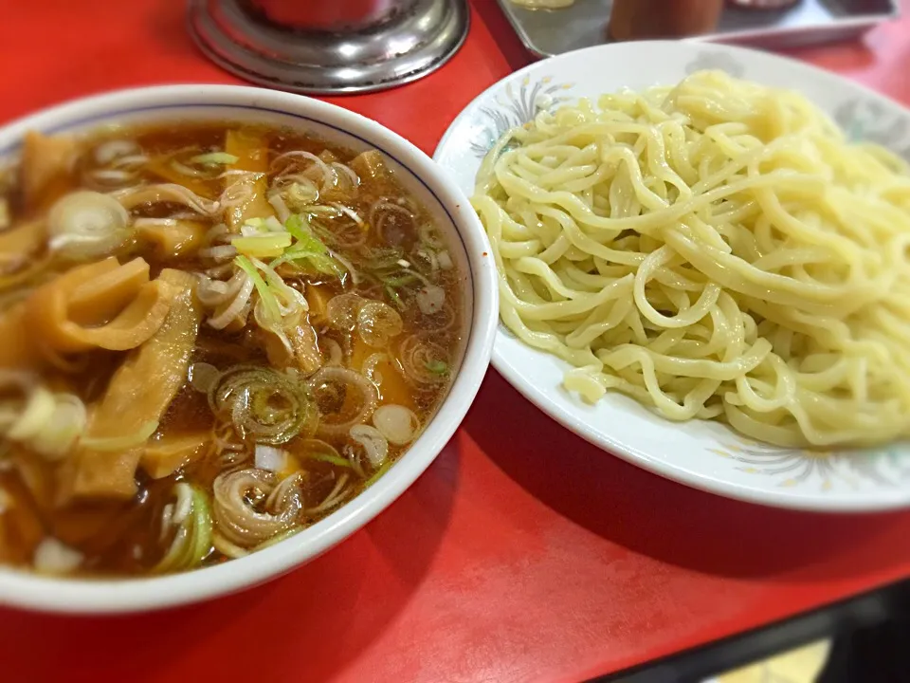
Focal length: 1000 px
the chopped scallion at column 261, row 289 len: 3 centimeters
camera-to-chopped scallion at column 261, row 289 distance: 39 centimeters
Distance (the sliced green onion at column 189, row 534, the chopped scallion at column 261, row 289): 10 centimeters
